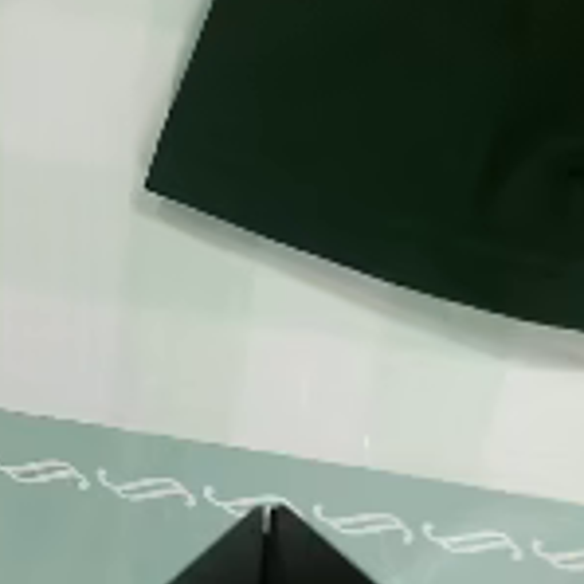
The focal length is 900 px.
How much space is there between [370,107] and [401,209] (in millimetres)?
31

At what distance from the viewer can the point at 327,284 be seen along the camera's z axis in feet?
0.929

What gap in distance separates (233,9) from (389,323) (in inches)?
4.12

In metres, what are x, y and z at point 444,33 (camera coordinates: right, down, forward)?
(0.043, -0.073, 0.261)

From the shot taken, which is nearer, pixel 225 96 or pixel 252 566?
pixel 252 566

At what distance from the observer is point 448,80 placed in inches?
10.40

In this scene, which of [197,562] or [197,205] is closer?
[197,562]

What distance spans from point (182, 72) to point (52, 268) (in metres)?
0.074

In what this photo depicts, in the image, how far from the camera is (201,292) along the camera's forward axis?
28.7 centimetres

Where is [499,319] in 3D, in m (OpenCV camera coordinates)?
(0.065, 0.009, 0.283)

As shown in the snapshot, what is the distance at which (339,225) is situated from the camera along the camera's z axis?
274mm

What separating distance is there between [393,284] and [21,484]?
0.144 metres

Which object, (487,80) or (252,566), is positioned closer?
(252,566)

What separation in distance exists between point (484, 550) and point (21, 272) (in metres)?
0.180

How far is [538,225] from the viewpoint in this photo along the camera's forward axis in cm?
27.2

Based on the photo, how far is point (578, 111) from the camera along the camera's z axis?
0.265 metres

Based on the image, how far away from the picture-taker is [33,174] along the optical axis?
28.0 cm

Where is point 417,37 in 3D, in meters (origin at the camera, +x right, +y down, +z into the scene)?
(0.035, -0.072, 0.261)

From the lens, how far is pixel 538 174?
0.881 feet

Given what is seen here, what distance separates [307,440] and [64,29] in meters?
0.148

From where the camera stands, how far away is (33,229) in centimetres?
28.4
